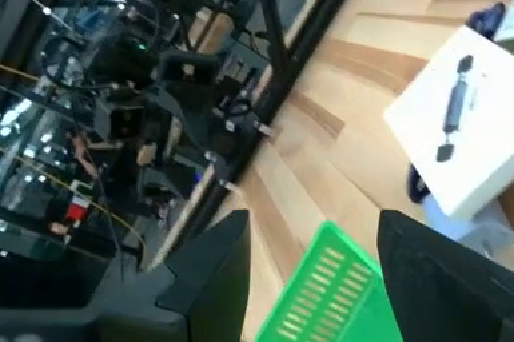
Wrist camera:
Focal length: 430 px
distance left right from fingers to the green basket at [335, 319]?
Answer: 3.3 centimeters to the right
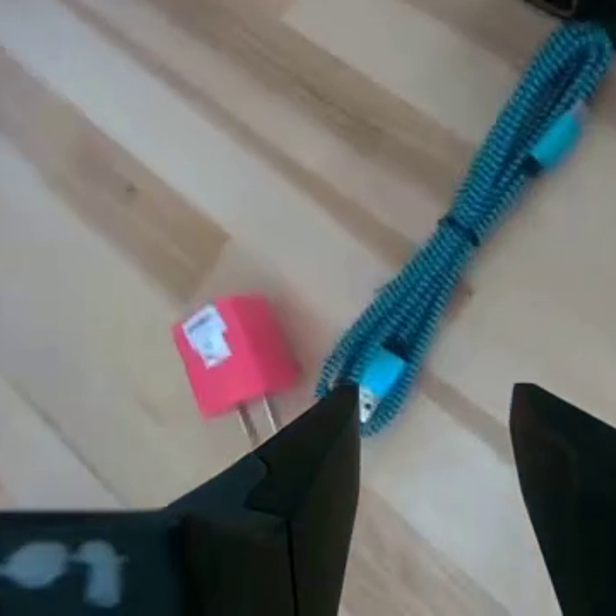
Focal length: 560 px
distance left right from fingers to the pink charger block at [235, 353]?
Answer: 6.7 centimeters to the left
